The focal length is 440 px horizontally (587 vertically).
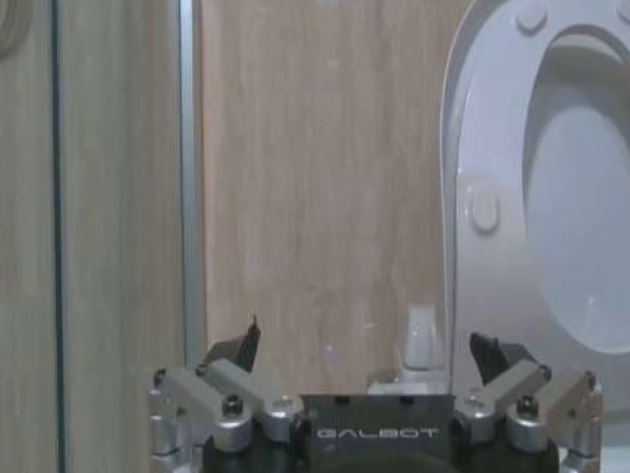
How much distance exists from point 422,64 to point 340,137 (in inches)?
7.66

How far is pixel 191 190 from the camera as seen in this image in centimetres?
79.9

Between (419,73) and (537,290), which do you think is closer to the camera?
(537,290)

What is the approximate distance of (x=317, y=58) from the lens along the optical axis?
0.846m

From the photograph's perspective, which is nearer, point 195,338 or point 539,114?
point 539,114

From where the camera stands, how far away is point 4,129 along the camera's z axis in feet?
2.702

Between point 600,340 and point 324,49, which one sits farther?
point 324,49

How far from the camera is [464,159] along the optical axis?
0.514 m

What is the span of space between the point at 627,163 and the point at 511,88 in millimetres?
177

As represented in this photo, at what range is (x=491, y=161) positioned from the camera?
1.672 ft

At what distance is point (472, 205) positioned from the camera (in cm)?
49.9

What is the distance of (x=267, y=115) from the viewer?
0.848 metres

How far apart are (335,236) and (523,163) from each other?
39.9 cm

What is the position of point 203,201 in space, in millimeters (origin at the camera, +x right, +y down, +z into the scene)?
(-209, -50, 845)

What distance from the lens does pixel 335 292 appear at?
2.762 ft

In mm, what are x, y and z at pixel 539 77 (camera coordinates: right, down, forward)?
(301, -160, 563)

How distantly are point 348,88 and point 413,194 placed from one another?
200mm

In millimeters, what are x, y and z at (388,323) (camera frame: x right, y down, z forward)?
(138, 124, 840)

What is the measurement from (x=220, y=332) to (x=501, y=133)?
0.567m

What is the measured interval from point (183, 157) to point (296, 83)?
23.3cm

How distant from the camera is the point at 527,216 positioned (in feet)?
1.792
